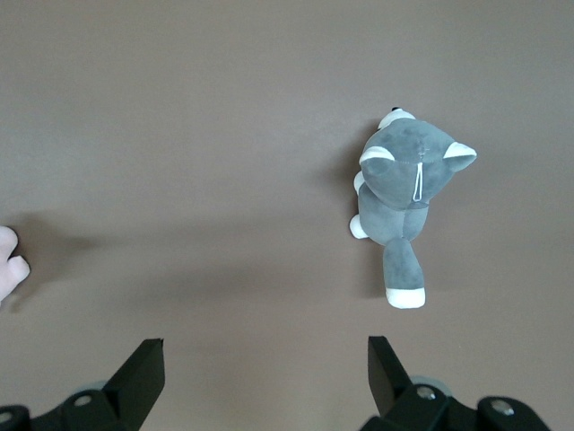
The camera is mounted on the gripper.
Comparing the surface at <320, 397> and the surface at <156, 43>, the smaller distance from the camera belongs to the surface at <156, 43>.
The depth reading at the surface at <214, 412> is 62 centimetres.
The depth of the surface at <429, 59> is 54 centimetres.
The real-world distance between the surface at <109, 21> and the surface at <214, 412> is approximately 67 centimetres.
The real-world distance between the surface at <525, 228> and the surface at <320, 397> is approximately 46 centimetres.
